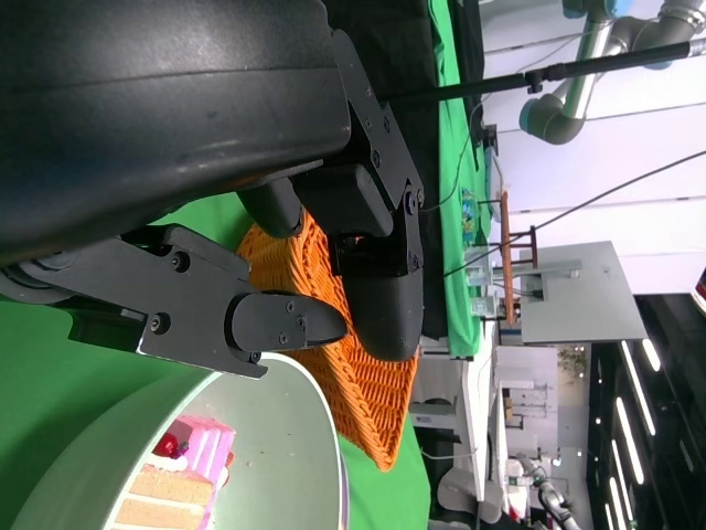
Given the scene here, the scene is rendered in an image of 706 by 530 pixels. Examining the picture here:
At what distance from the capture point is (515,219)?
2.280 meters

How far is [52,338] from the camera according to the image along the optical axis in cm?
21.5

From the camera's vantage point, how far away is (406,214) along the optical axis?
0.138 meters

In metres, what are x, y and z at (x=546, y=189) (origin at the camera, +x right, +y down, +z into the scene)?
(0.933, -0.385, 2.162)

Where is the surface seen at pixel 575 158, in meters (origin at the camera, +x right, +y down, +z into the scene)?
(1.028, -0.515, 2.055)

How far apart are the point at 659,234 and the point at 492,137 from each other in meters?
1.055

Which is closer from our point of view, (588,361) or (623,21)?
(623,21)

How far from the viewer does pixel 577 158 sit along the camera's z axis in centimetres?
205.3

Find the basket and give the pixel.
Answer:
(353,377)

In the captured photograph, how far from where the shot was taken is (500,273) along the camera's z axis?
1.201 metres

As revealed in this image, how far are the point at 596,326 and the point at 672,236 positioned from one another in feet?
3.594

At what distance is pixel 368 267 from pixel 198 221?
0.219 meters

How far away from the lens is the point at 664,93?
1.814m

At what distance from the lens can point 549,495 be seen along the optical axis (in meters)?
2.212

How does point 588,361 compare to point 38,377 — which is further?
point 588,361

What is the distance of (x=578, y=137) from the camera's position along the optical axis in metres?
2.001

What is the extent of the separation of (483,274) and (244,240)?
0.853m

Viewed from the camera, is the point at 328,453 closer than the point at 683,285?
Yes
